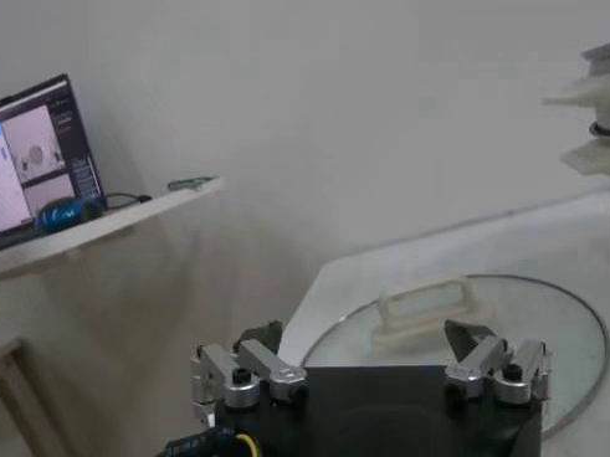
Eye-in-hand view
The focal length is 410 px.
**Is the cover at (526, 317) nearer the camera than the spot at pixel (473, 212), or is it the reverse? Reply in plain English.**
Weighing the cover at (526, 317) against the spot at pixel (473, 212) for camera distance, the nearer is the cover at (526, 317).

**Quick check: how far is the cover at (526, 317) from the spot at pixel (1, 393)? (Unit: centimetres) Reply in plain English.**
A string stretched from the cover at (526, 317) to the spot at pixel (1, 393) would measure 120.7 centimetres.

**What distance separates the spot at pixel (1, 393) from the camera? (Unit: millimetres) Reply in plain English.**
From where the picture was taken, the spot at pixel (1, 393) is about 1053 millimetres away.

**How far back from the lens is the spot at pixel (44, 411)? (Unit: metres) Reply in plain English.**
The spot at pixel (44, 411) has a depth from the camera of 1.123 metres.

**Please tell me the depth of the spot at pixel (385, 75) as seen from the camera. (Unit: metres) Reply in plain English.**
The spot at pixel (385, 75) has a depth from the camera of 0.670 metres.

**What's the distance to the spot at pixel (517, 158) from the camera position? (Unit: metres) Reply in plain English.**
The spot at pixel (517, 158) appears at a camera distance of 0.646 metres.

